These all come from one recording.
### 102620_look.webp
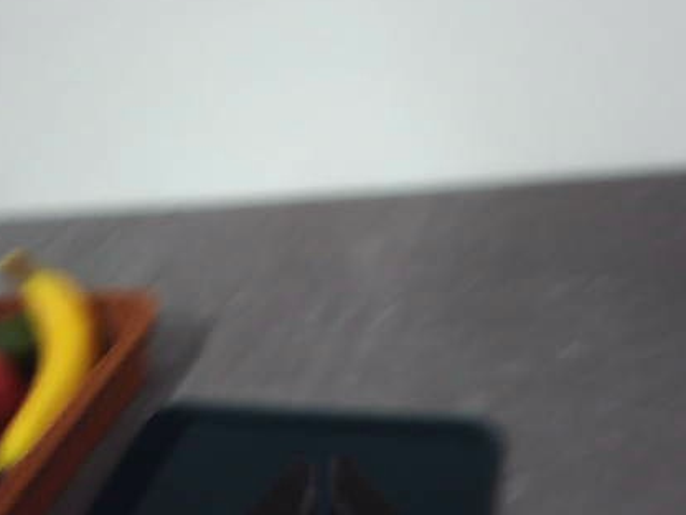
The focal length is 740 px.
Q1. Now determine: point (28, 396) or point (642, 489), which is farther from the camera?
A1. Point (28, 396).

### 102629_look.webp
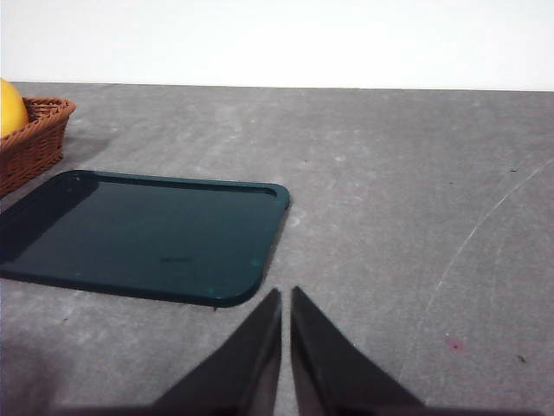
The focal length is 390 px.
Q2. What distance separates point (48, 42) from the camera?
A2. 74.5cm.

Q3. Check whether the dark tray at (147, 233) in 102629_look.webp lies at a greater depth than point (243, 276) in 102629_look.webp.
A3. Yes.

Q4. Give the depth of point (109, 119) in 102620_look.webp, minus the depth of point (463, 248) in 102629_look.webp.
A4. 54.0cm.

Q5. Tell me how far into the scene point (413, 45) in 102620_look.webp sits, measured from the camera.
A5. 72.9cm.

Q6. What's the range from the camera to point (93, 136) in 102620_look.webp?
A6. 88.2cm.

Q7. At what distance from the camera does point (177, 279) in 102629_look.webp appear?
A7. 29.9cm.

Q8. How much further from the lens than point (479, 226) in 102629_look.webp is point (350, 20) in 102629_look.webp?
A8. 28.5cm.

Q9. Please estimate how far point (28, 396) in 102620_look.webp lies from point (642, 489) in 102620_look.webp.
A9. 44.7cm.

